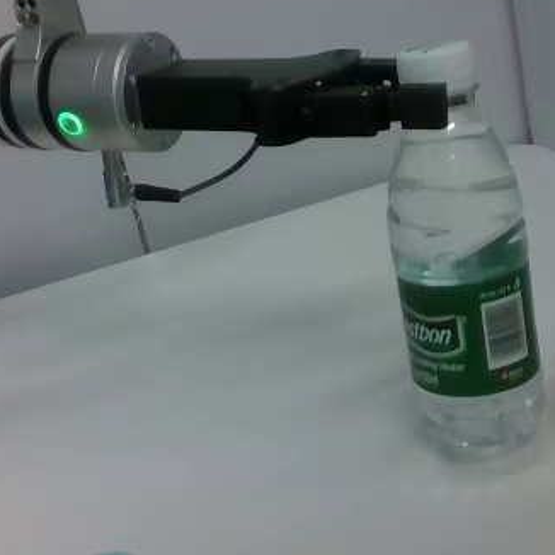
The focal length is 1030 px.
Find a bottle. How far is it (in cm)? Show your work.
Pixel: (457, 201)
Edges: (433, 47), (487, 457)
Span in pixels = √((487 − 433)² + (457 − 47)²) = 414 px
Real span ≈ 18.9 cm
Depth = focal length × real span ÷ span in pixels = 1030 × 18.9 ÷ 414 = 47.0 cm
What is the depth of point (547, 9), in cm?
83.0
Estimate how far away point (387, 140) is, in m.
0.916
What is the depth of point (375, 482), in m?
0.485
